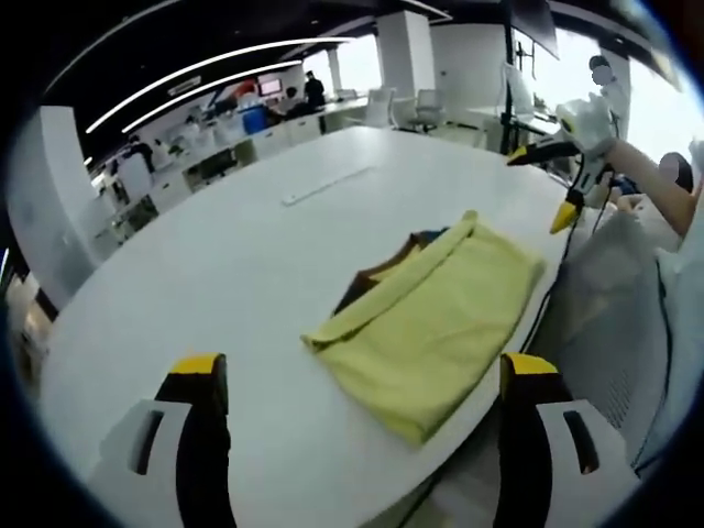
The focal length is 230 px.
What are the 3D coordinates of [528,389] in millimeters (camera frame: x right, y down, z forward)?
(65, 52, 62)

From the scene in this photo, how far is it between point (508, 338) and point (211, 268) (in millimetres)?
529

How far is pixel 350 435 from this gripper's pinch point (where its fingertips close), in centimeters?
14.3

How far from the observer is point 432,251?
1.155ft

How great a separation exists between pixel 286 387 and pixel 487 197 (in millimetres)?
549

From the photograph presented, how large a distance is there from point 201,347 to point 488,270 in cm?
45.5

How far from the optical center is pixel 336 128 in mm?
2896

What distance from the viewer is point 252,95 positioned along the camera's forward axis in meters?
4.18

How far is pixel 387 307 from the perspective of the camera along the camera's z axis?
29.5 cm

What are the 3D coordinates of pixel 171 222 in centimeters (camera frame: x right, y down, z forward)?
(-71.7, -13.2, 65.5)

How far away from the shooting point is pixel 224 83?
4.24 meters

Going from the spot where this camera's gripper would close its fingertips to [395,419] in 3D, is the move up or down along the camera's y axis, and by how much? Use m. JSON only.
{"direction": "down", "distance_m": 0.105}

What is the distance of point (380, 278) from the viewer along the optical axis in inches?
13.24

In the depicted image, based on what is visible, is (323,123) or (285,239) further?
(323,123)

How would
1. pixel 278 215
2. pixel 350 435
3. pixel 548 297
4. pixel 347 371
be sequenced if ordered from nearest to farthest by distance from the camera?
pixel 350 435, pixel 347 371, pixel 548 297, pixel 278 215

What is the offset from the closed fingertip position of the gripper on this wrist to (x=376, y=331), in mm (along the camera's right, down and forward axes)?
(21, 39, 148)

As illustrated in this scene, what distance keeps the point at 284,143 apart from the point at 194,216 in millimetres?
1894

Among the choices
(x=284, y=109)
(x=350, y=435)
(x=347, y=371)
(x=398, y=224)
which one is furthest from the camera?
(x=284, y=109)

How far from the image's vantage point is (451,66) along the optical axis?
332.5cm

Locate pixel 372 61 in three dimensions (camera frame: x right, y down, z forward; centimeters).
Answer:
(26.2, -461.2, 401.6)

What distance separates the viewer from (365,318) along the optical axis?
0.924ft

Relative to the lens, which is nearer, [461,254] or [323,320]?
[323,320]

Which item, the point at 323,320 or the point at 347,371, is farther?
the point at 323,320

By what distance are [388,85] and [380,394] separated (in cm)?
496.7

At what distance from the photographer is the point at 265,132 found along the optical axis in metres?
2.00

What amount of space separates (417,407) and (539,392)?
6.41 inches

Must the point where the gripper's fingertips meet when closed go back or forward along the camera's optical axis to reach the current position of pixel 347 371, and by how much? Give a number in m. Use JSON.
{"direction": "forward", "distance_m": 0.110}
